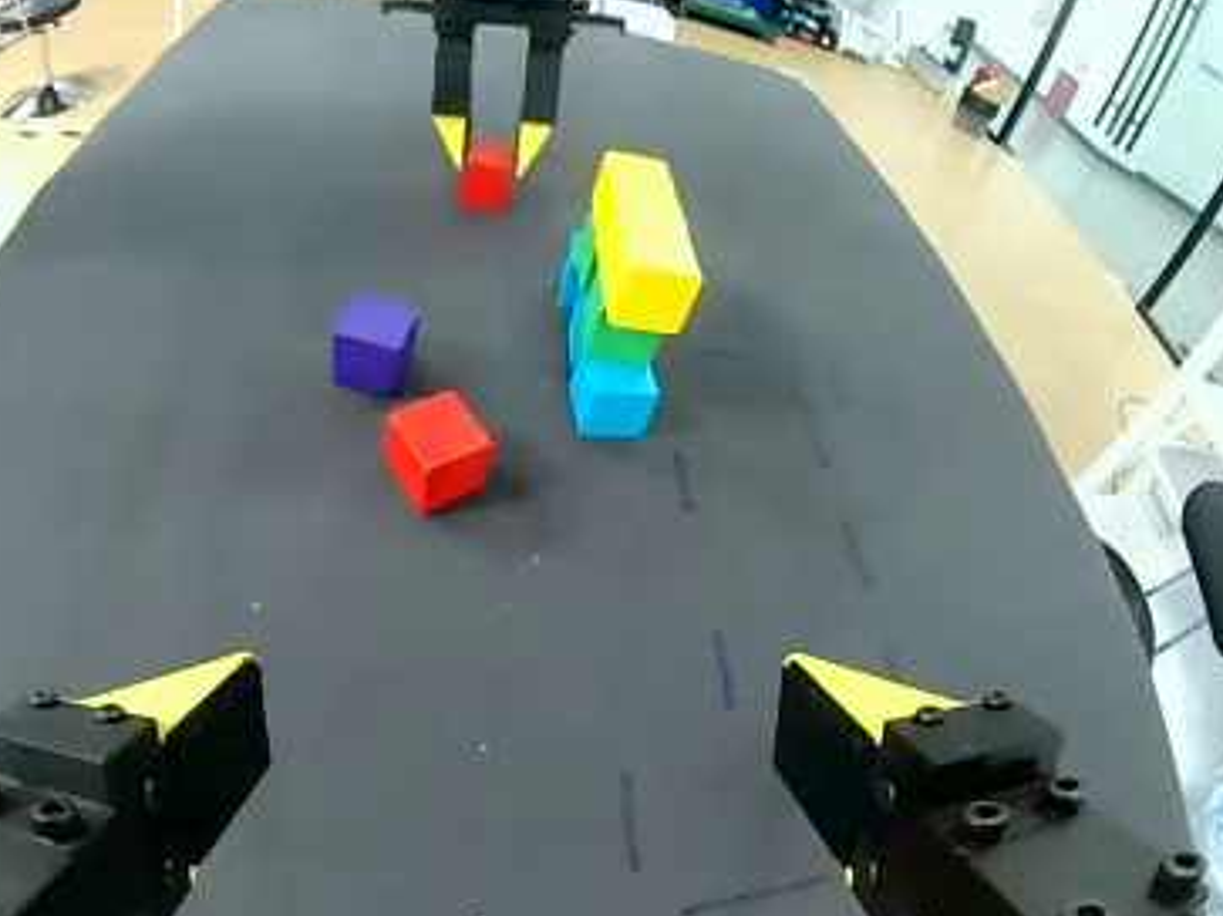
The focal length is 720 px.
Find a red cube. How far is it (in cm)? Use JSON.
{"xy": [439, 449], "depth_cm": 26.1}
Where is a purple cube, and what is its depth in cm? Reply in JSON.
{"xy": [372, 348], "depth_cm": 29.0}
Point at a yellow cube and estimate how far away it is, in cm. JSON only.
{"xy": [641, 237], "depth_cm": 27.4}
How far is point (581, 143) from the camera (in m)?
0.512
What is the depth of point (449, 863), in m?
0.191
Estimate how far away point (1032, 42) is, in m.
3.352
